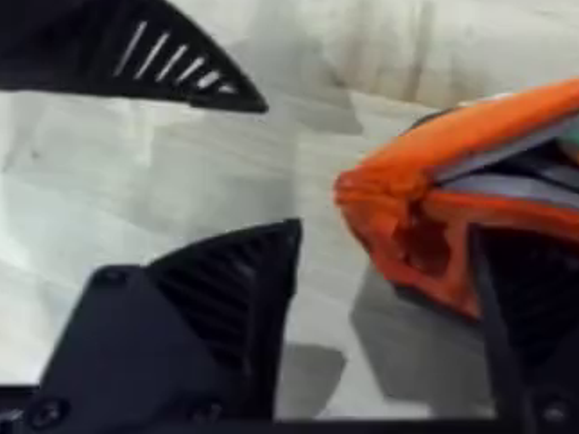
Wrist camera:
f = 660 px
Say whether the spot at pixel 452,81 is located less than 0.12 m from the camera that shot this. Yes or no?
No.

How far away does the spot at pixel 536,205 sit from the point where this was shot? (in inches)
About 7.0 in.

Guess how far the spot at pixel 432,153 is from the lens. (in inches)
About 7.5 in.

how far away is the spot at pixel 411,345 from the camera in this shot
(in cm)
About 27.4 cm.

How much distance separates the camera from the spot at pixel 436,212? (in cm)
About 19.4 cm.

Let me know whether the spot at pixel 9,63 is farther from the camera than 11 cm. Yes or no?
Yes.

